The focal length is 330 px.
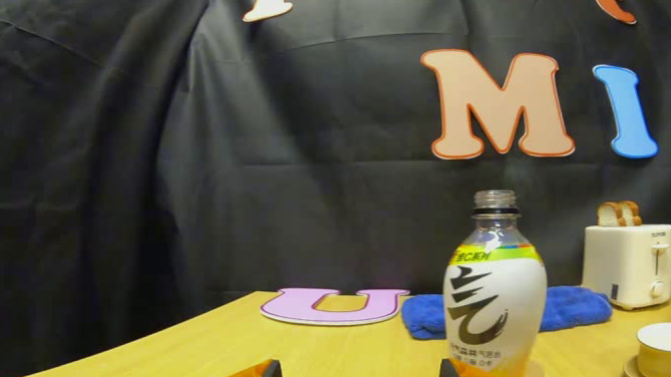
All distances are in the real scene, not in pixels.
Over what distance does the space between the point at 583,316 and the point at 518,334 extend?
291 mm

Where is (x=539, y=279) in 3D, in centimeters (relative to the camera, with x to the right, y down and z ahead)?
(13.2, 6.4, 16.8)

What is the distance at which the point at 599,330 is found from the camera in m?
0.281

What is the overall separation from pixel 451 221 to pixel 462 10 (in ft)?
2.114

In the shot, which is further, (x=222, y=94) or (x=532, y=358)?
(x=222, y=94)

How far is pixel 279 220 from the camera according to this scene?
29.15 inches

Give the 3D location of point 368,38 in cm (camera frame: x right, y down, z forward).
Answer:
(7.6, -44.7, 74.8)

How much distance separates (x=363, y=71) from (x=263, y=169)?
364 millimetres

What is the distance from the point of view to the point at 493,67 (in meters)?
0.651

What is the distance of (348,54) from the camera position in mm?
757

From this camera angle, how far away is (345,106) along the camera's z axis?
2.439 feet

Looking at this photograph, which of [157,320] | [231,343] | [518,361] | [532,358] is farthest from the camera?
[157,320]

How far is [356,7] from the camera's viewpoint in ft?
2.544

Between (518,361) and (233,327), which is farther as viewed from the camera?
(233,327)

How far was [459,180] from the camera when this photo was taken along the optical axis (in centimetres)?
65.9

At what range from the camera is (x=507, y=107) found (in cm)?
63.5

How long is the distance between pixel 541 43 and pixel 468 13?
0.210 m
